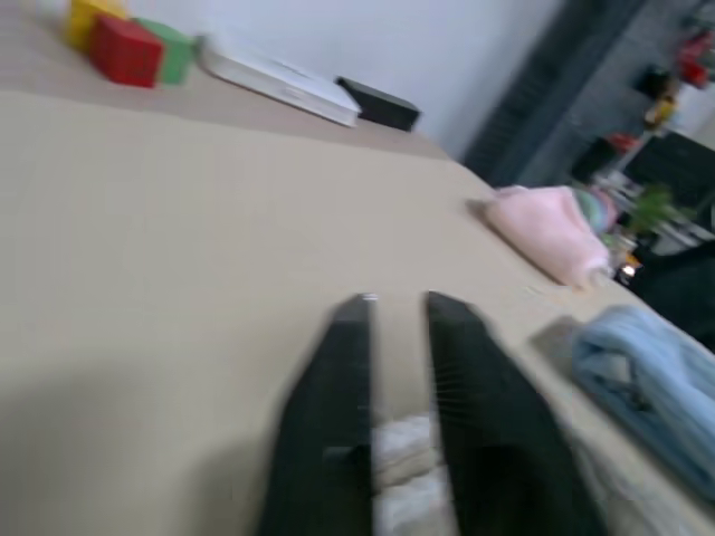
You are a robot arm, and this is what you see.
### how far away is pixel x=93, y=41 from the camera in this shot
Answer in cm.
35.0 centimetres

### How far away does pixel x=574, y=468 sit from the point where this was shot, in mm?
62 millimetres

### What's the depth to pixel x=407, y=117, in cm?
71.8 centimetres

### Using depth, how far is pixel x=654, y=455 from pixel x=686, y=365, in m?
0.091 metres

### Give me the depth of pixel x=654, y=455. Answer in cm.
29.8 centimetres

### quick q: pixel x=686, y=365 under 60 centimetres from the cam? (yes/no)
Yes

